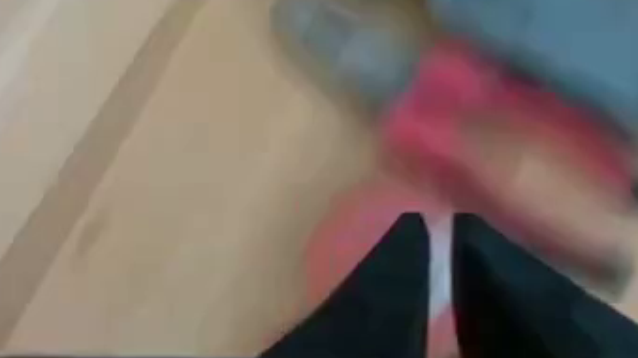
Prompt: Camera-to-point at <292, 189> range?
Response: approx. 22.1 cm

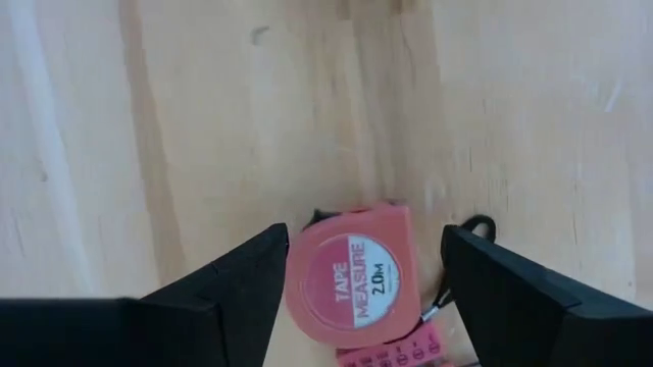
Prompt: Camera-to-point at <352, 79> range?
Response: approx. 15.2 cm

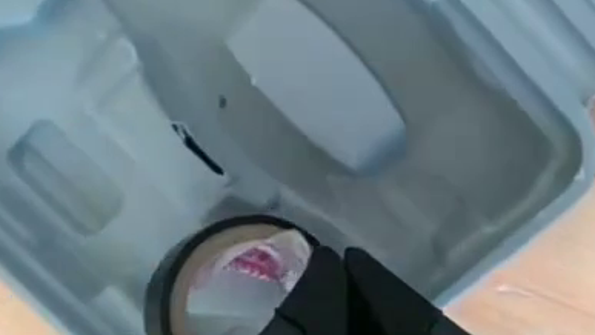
Prompt: Camera-to-point at <400, 288> range?
Response: approx. 8.1 cm

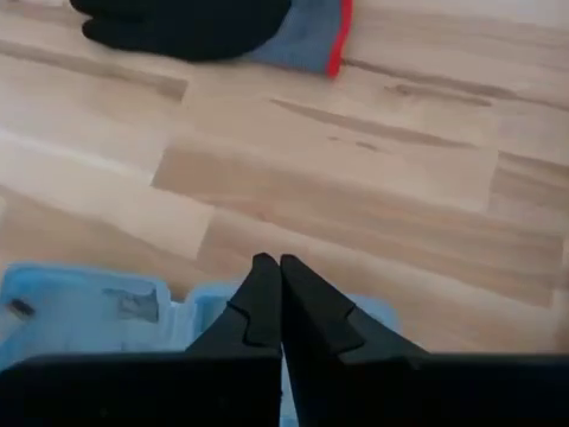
Prompt: Camera-to-point at <480, 56> range?
Response: approx. 26.8 cm

